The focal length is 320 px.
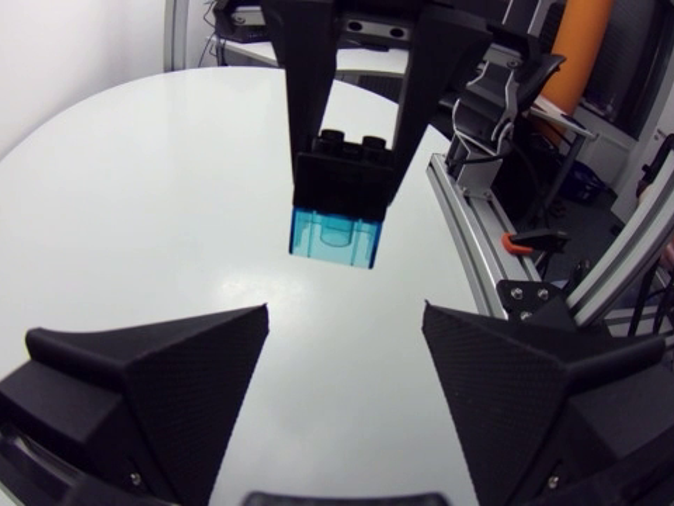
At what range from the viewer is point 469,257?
14.11 inches

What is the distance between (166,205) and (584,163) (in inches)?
135.63

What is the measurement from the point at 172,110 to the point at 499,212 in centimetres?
63.4

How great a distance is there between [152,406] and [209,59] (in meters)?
1.629

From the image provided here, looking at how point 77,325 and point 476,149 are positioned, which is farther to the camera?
point 476,149

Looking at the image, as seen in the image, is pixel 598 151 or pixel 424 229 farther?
pixel 598 151

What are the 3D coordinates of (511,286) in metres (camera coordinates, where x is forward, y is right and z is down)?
(0.293, 0.179, 0.037)

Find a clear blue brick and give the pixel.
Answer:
(334, 235)

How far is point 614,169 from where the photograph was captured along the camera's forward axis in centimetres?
236.9

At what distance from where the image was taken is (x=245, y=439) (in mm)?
202

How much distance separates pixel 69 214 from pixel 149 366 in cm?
41.8

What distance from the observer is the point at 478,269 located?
1.089ft

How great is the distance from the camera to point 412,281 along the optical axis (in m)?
0.340

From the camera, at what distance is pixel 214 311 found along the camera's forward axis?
0.899 ft

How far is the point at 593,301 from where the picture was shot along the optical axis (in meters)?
0.189

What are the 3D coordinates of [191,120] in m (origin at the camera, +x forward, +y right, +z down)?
(0.526, -0.280, -0.248)

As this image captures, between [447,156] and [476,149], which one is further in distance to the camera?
[447,156]

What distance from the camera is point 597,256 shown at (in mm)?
1696
